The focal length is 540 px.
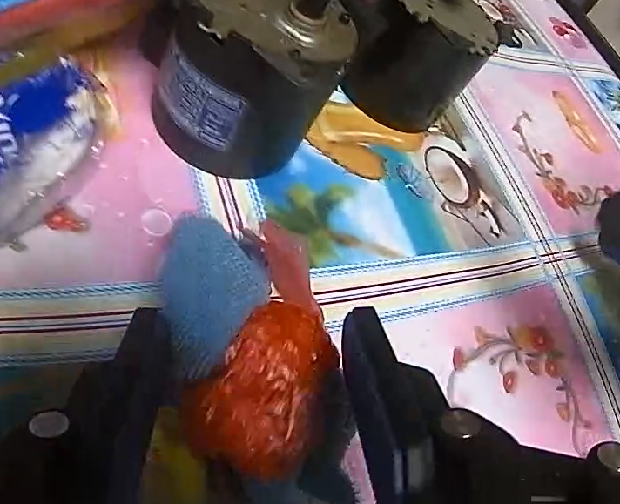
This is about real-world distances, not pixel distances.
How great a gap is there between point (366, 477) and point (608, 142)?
0.989 feet

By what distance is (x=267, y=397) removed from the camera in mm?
115

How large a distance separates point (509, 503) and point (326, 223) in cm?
13.6

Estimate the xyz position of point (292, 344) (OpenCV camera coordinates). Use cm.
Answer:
(-0.4, 2.1, 12.0)

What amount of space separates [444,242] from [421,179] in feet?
0.101

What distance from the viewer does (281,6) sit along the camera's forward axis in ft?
0.505

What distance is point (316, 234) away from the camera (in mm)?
187

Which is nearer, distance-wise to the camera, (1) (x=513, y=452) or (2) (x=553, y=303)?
(1) (x=513, y=452)

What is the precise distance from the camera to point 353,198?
0.204 m

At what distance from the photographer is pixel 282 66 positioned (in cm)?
13.7

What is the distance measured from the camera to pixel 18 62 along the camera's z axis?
131mm

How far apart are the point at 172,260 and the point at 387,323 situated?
7.5cm

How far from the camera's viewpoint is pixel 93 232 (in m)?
0.151

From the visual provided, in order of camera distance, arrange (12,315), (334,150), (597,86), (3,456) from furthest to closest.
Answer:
(597,86) → (334,150) → (12,315) → (3,456)

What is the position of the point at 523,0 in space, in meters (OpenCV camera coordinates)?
(0.195, -0.214, 0.411)

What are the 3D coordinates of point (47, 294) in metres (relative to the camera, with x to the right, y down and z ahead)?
(-0.072, 0.013, 0.136)

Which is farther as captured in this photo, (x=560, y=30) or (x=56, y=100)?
(x=560, y=30)

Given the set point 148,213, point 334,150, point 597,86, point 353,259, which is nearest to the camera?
point 148,213

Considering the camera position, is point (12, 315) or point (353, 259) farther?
point (353, 259)

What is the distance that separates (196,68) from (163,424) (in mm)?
101

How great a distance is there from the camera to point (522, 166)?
0.877ft

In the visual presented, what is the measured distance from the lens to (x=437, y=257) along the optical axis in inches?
8.16
